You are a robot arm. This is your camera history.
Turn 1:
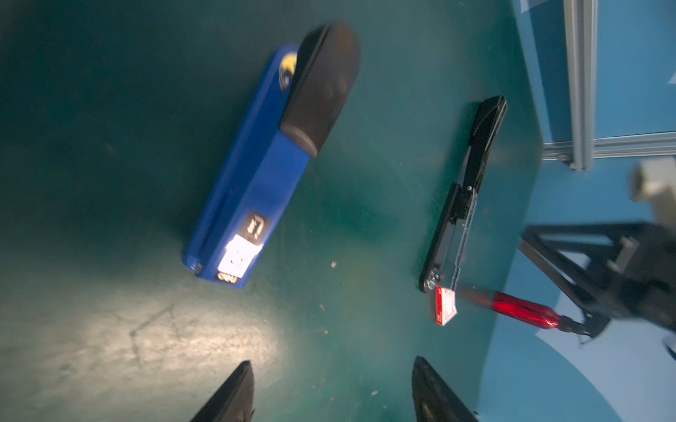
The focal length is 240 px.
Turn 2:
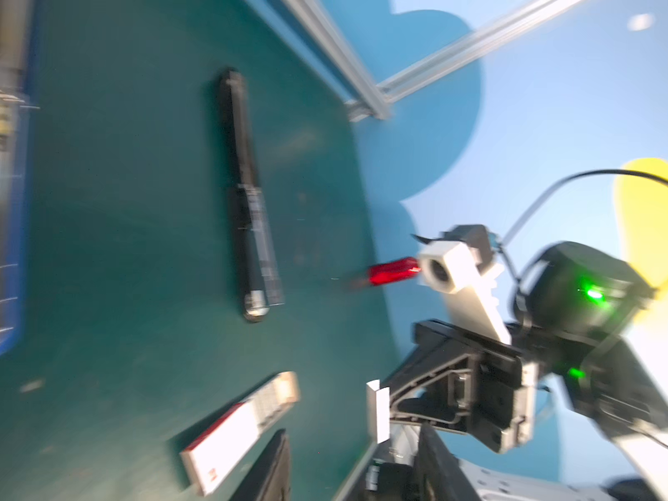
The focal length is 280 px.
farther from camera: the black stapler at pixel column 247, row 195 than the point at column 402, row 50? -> No.
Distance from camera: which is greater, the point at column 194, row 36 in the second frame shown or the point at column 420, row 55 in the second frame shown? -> The point at column 420, row 55 in the second frame shown.
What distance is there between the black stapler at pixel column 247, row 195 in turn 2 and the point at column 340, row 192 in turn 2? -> 311 millimeters.
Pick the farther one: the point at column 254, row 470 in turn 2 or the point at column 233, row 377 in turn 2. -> The point at column 233, row 377 in turn 2.
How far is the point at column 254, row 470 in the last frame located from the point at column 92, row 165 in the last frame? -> 264 millimeters.
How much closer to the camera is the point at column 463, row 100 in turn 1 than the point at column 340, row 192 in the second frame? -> 288 millimeters.
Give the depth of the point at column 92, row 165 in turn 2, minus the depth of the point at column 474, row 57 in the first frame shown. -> -86 millimeters.
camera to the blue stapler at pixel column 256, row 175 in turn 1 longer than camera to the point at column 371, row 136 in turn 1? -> No.
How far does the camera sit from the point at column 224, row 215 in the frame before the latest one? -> 128 millimeters.
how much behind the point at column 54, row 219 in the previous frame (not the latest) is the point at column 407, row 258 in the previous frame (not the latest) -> 192 millimeters.
